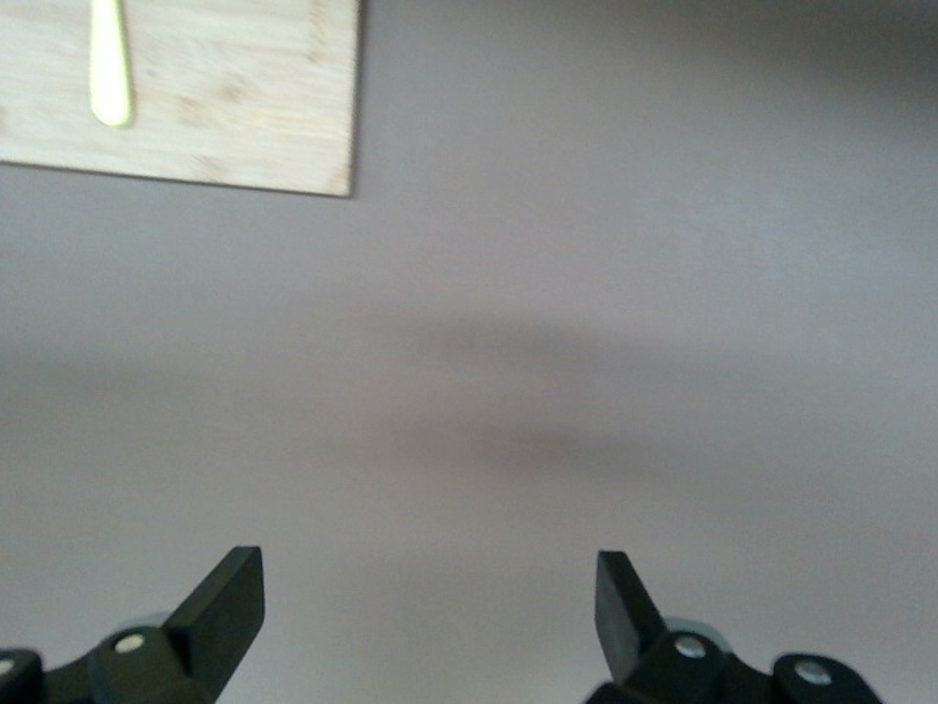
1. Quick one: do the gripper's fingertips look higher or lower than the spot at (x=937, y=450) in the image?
Lower.
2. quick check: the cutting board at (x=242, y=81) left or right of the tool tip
Left.
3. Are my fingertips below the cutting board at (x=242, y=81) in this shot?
Yes.
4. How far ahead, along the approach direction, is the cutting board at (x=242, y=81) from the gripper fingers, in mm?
Approx. 261 mm.
